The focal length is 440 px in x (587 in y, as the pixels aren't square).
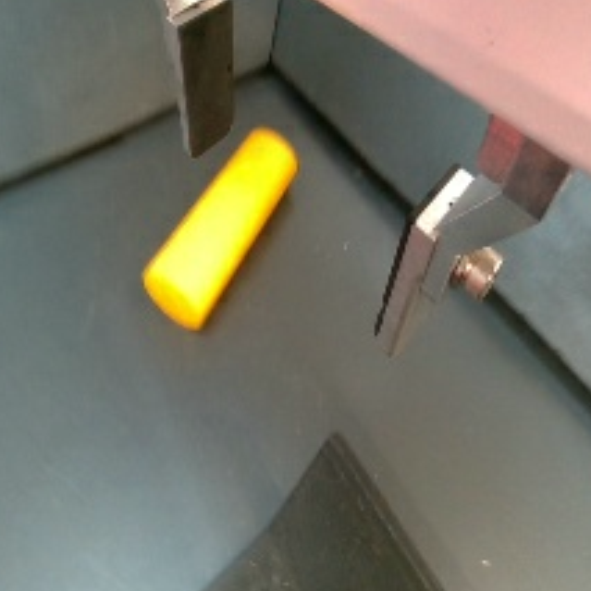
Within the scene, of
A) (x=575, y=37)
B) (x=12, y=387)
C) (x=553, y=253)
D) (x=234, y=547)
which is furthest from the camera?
(x=553, y=253)

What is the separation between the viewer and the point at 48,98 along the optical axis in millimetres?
246

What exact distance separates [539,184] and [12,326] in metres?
0.219

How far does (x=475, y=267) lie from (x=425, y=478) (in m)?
0.101

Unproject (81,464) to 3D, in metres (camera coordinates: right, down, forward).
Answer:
(-0.089, 0.053, 0.173)

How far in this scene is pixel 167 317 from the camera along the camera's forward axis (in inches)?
8.40

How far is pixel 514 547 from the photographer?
0.582 feet

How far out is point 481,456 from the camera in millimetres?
195

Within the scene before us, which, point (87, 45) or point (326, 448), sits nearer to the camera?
point (326, 448)

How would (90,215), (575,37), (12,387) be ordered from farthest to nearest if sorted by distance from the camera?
(90,215) → (12,387) → (575,37)

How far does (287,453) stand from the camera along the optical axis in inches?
7.32

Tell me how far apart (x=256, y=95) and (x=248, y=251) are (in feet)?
0.375

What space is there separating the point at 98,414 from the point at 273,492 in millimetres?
81

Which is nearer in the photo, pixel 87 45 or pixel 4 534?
pixel 4 534

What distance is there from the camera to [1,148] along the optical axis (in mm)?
235

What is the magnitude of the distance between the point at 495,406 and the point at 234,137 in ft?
0.638

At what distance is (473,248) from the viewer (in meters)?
0.105

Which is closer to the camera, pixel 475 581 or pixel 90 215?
pixel 475 581

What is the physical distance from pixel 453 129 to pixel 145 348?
0.618 feet

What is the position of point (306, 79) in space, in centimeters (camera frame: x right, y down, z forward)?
(0.7, -11.2, 30.2)

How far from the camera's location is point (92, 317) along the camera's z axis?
20.8 cm

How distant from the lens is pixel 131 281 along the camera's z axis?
221mm

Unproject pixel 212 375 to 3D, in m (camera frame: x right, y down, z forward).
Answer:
(-0.039, 0.028, 0.200)
